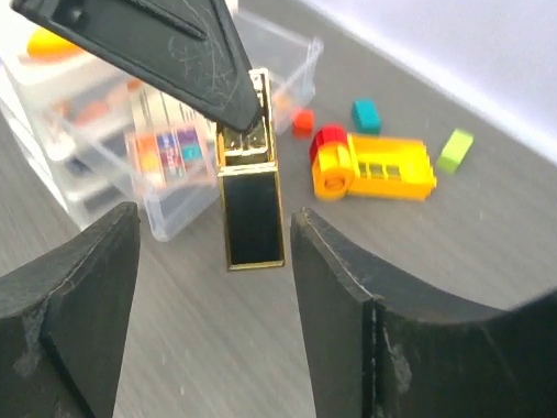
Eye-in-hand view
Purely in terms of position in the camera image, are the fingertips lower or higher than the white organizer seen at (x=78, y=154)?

lower

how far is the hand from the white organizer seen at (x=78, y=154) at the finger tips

12.3 inches

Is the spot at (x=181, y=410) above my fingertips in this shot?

no

